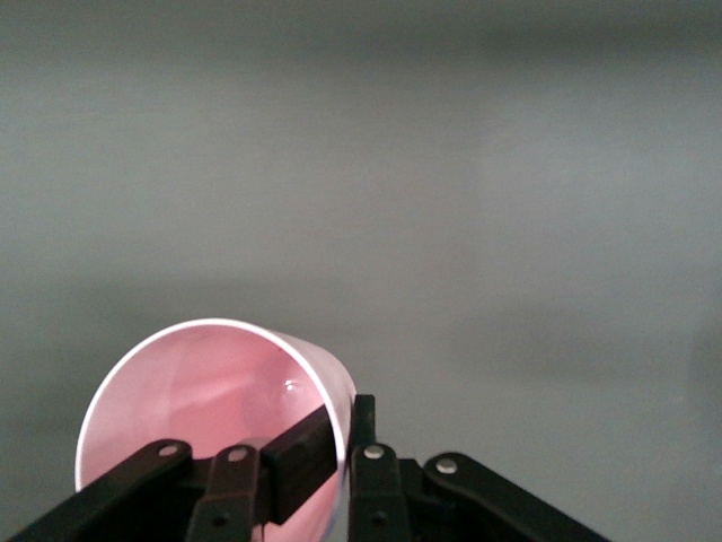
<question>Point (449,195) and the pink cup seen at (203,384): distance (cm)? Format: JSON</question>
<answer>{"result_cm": 26.2}</answer>
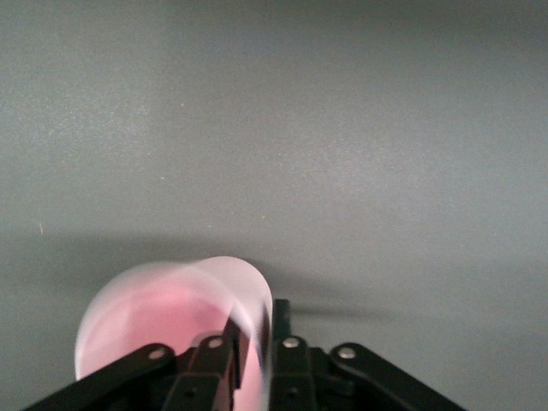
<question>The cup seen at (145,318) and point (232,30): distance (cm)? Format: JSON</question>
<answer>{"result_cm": 18.0}</answer>
